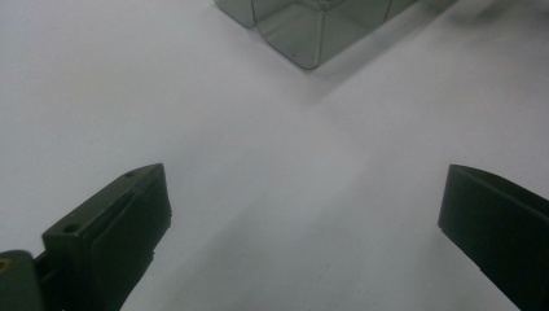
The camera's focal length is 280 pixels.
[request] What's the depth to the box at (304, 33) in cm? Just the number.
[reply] 15
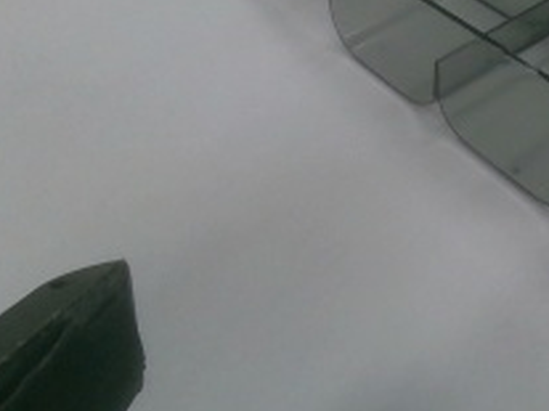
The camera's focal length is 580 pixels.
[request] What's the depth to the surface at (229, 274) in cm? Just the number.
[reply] 17
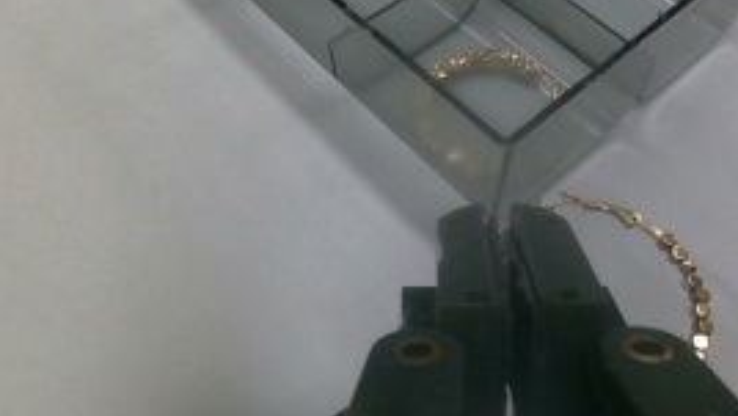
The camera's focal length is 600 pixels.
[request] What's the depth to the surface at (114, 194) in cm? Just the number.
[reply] 17
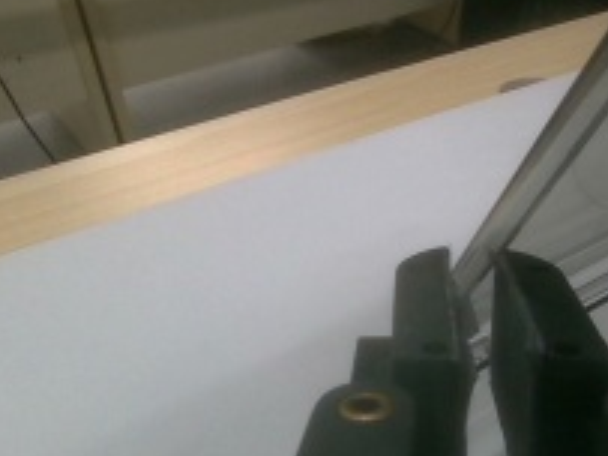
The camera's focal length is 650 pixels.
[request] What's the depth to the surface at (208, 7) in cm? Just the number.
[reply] 142
